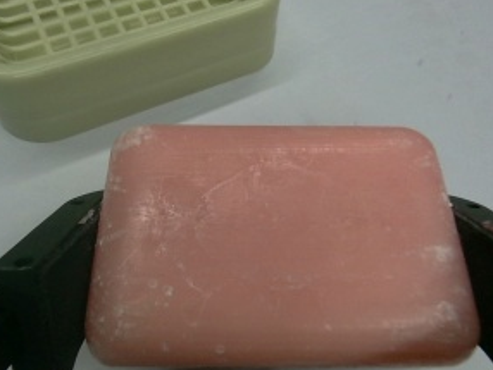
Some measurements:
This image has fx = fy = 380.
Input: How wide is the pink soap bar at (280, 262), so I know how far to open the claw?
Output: Roughly 48 mm
